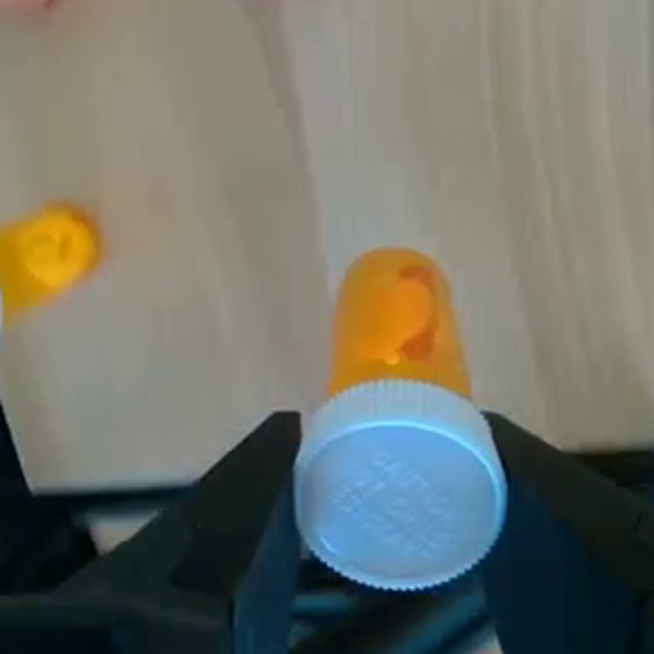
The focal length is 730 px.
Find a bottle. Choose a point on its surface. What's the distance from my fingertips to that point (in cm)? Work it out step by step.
Where the fingertips would meet: at (395, 432), depth ≈ 10.9 cm
Bottle: at (400, 483), depth ≈ 8.6 cm
Forward = object depth − fingertip depth = 8.6 − 10.9 = -2.3 cm
Right of the fingertips ≈ -0.2 cm
Down from the fingertips ≈ 0.2 cm
Straight-line distance = √(forward² + right² + down²) = √((-2.3)² + (-0.2)² + 0.2²) = 2.3 cm
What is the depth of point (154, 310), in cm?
20.7
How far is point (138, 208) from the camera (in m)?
0.197
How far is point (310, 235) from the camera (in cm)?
19.1
